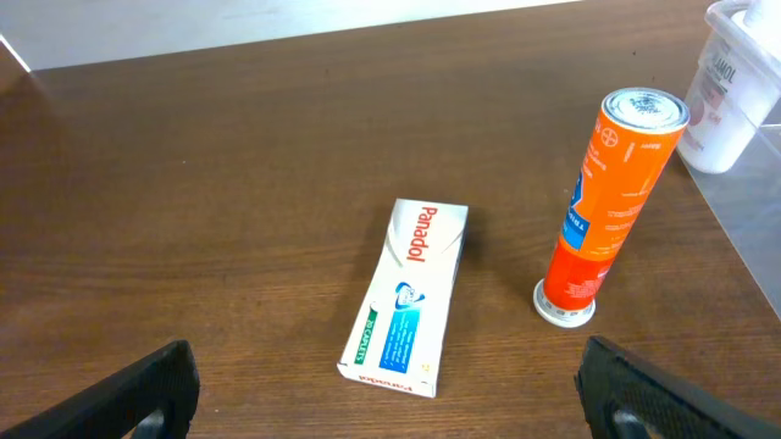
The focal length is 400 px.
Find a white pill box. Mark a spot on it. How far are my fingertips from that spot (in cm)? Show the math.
Where the fingertips would meet: at (387, 360), depth ≈ 9.5 cm
White pill box: at (392, 354), depth ≈ 20.3 cm
Forward = object depth - fingertip depth = 20.3 - 9.5 = 10.8 cm
Right of the fingertips ≈ 0.1 cm
Down from the fingertips ≈ 3.5 cm
Total distance = √(forward² + right² + down²) = √(10.8² + 0.1² + 3.5²) = 11.4 cm
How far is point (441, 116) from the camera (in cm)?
38.9
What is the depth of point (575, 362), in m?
0.216
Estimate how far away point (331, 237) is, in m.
0.299
